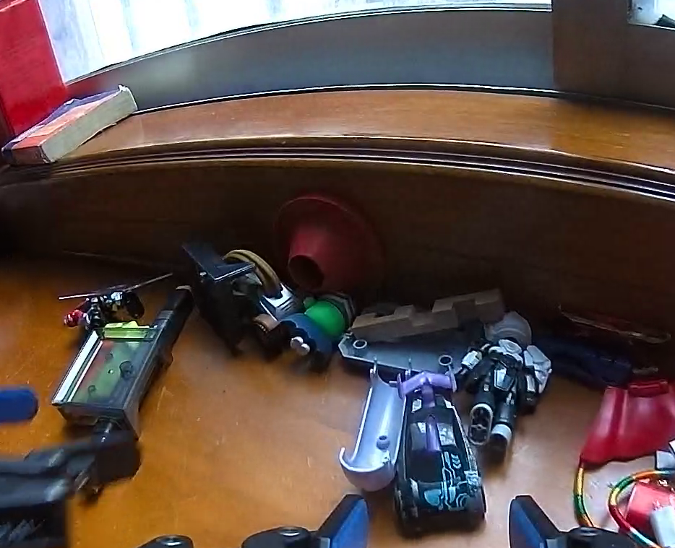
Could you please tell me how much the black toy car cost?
I'm sorry, but the photo can't tell me what the toy car cost.
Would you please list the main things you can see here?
I can see a toy car, a robot-like figure, a red cone-shaped object, a green ball-like object, a book, and various other toys and plastic parts on a wooden surface.
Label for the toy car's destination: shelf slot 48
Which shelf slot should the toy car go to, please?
Shelf slot 48.
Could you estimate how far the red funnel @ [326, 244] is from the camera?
The scene depth at the red funnel @ [326, 244] is 10.9 inches.
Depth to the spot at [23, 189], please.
The range from the camera to the spot at [23, 189] is 18.6 inches.
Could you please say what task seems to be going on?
It looks as though a gripper is being used to pick up or sort small toys and parts on a wooden surface, though the exact goal isn't clear.
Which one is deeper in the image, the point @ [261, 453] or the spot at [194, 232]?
Between the spot at [194, 232] and the point @ [261, 453], the more distant from the lens is the spot at [194, 232].
